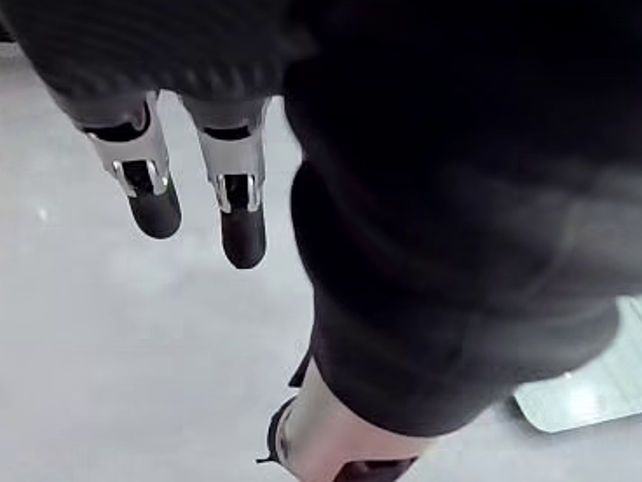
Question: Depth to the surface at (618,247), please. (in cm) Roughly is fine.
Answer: 6

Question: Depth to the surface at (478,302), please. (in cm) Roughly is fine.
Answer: 6

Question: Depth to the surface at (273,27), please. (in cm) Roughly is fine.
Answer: 6

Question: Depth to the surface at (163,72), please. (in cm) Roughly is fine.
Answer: 8

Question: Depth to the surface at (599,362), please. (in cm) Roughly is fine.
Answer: 30

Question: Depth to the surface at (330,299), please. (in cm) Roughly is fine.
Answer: 7

